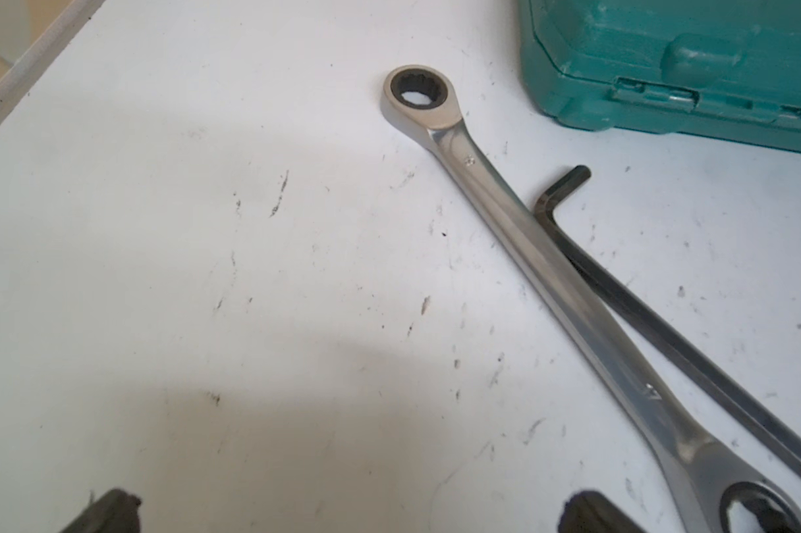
Which vertical edge of the picture, right or left, is furthest from the wrench @ (715, 482)? -> Left.
If the robot was trying to centre the wrench @ (715, 482), did its aim overshoot to the right? -> No.
